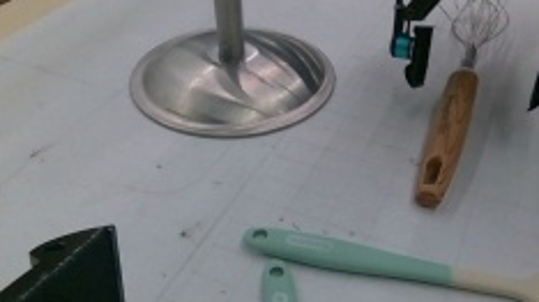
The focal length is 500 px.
In the picture, would the handle @ (x=454, y=109) be moved right or left to get to the metal stand @ (x=233, y=81)?
left
Is the handle @ (x=454, y=109) slimmer than 4 centimeters? (Y/N)
Y
